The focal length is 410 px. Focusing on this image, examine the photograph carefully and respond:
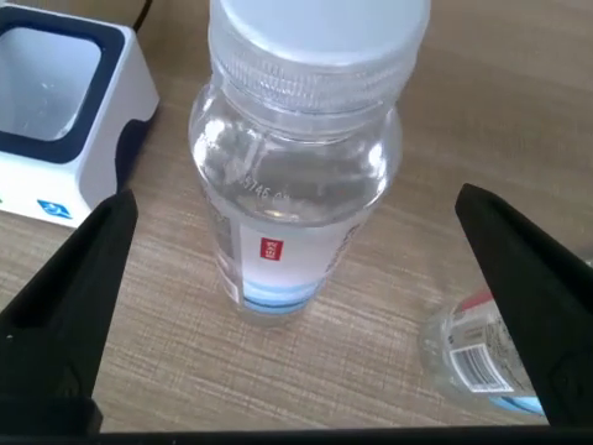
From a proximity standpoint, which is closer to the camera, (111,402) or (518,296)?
(518,296)

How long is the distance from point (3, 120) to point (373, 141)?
21.6cm

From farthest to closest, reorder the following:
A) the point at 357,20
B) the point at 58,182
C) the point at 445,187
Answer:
the point at 445,187 → the point at 58,182 → the point at 357,20

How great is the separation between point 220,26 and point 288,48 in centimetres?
1.4

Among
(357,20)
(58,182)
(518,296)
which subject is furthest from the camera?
(58,182)

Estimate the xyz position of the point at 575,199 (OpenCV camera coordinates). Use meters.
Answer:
(0.195, -0.016, 0.298)

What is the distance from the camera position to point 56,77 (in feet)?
0.714

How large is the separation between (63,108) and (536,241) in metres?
0.226

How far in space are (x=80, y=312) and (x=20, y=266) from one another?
0.635 ft

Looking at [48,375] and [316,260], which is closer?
[48,375]

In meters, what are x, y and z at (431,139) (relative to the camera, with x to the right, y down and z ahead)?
(0.098, -0.061, 0.303)

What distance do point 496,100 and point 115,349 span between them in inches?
12.75

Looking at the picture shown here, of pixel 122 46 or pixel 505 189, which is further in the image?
pixel 505 189

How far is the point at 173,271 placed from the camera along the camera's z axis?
24.0 centimetres

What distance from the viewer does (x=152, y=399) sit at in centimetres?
21.2

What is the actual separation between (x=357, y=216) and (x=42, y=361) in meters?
0.074

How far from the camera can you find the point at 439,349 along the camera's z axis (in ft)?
0.709

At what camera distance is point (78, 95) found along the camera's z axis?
21.2cm

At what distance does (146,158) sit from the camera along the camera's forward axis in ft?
0.870

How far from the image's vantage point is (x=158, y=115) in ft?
0.916

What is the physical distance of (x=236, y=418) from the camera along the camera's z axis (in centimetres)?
21.5

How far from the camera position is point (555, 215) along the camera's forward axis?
291mm

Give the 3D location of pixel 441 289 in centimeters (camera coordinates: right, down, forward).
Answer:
(9.0, 4.2, 26.0)
